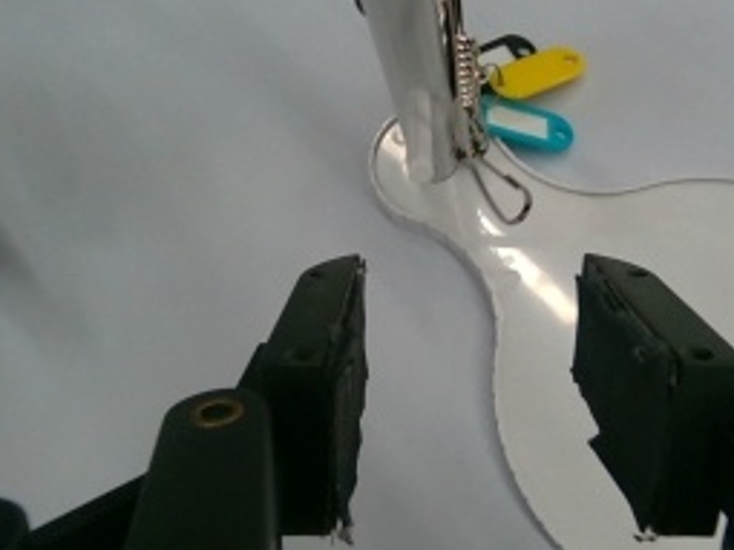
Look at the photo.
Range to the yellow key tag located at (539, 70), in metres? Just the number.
0.276

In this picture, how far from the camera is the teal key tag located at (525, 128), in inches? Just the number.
10.7

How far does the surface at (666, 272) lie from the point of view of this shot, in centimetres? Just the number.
24.6

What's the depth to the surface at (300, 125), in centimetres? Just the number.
30.3

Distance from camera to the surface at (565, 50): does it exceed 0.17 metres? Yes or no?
yes

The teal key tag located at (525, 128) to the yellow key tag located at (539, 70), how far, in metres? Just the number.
0.030

